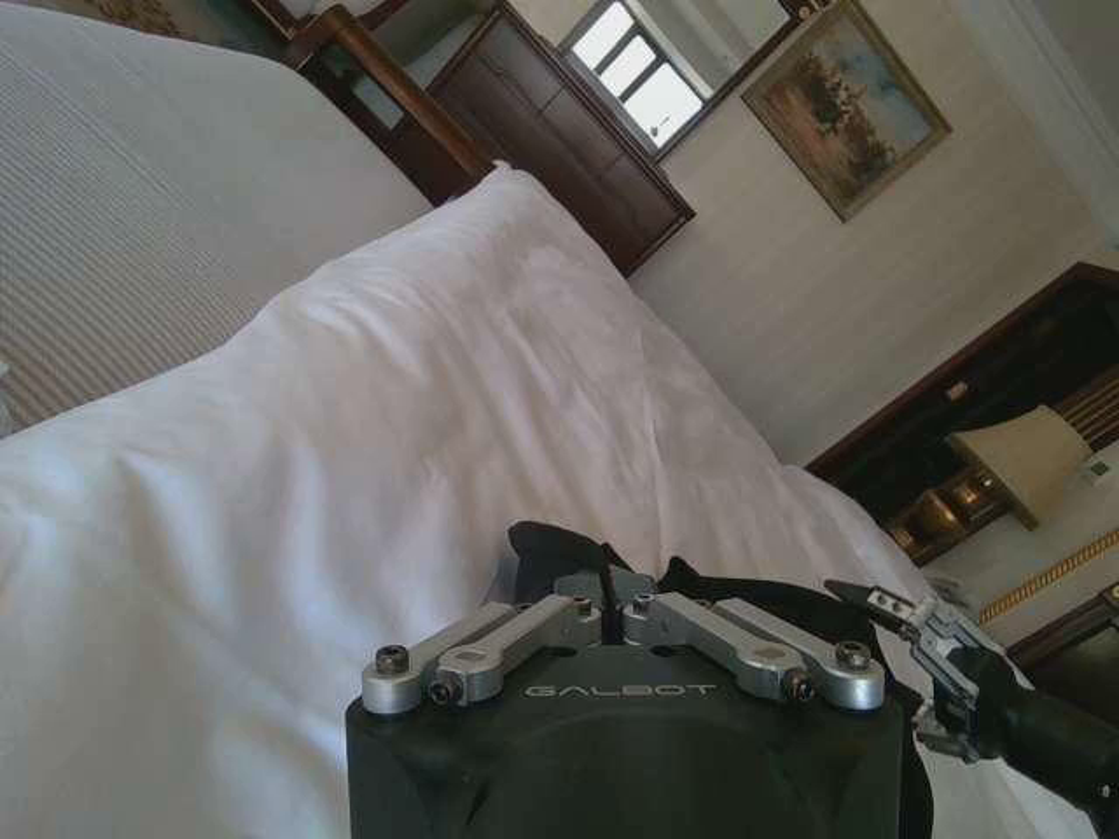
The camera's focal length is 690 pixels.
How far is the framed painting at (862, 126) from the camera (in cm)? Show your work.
Real size ≈ 80.4 cm
Edge pixels: (793, 42), (902, 174)
Size in the image = sqrt((902 - 793)^2 + (174 - 42)^2) = 171 px
Depth = focal length * real size / size in the image = 690 * 80.4 / 171 = 324.4 cm
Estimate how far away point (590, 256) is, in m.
1.340
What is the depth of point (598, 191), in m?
2.922
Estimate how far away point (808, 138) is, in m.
3.223
